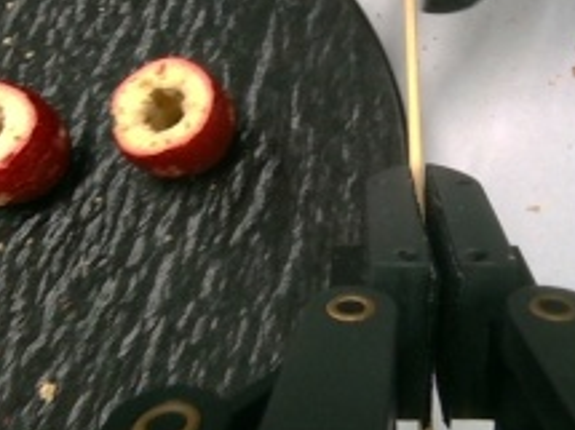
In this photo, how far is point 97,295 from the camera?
15.0cm

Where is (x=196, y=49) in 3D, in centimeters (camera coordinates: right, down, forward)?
(-2.5, -4.7, 16.5)

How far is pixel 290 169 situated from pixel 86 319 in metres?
0.06

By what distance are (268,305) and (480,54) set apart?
9.7cm

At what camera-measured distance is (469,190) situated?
0.300 ft

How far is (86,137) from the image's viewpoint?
165mm

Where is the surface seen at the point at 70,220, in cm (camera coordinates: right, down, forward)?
(-5.5, 0.1, 15.7)

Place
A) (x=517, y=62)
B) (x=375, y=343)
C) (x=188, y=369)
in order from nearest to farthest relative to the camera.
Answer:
(x=375, y=343), (x=188, y=369), (x=517, y=62)

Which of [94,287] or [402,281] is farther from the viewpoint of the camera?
[94,287]

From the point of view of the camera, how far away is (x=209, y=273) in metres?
0.15

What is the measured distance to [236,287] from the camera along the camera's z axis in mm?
143

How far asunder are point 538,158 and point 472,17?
5.0 centimetres

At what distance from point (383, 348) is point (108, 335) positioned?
98mm

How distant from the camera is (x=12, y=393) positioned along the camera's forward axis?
0.473 ft

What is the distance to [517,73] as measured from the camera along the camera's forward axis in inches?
6.40

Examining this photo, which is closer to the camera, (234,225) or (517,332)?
(517,332)

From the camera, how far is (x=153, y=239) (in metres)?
0.15
